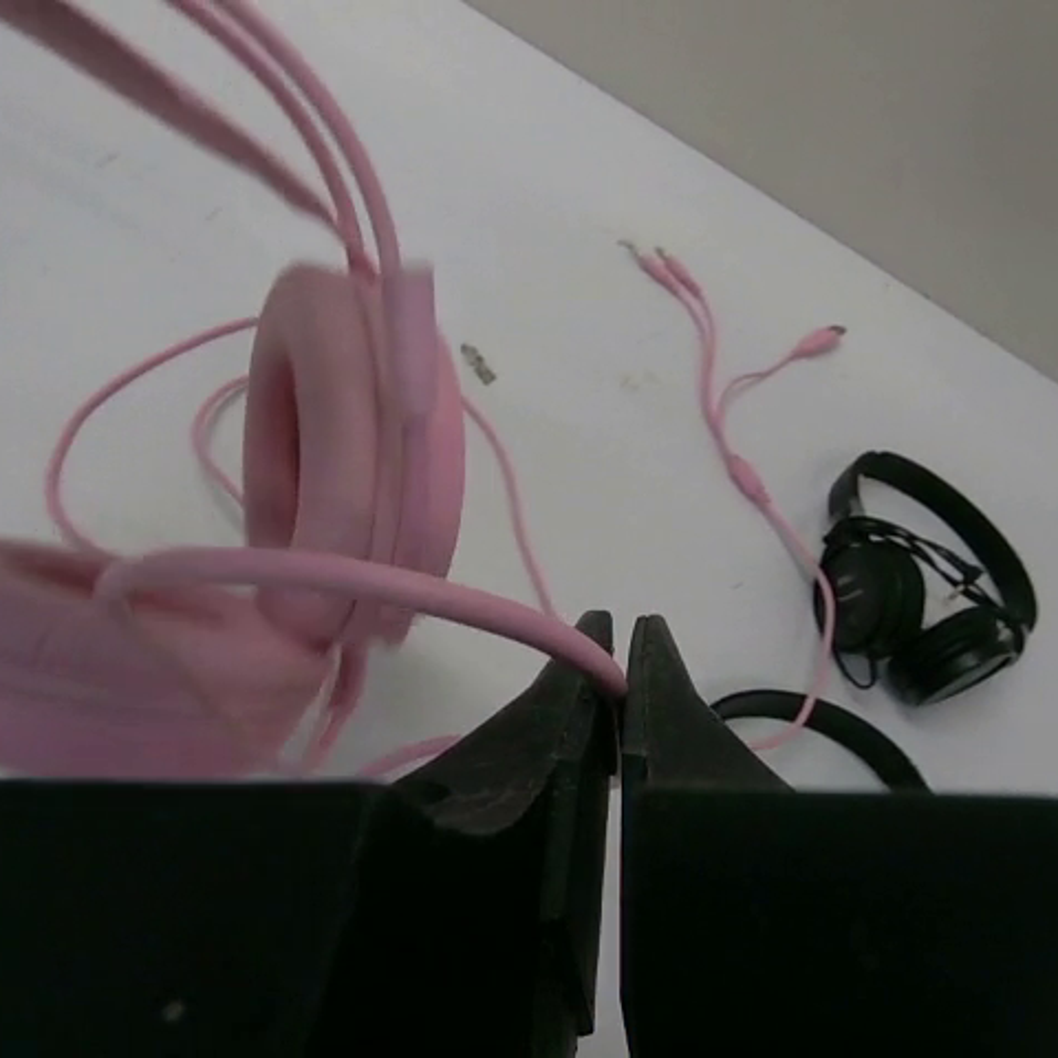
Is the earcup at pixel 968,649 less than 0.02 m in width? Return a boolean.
False

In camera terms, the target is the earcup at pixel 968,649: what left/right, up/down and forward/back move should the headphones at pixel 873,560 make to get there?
0.050 m to the right, then 0.048 m down, then 0.013 m back

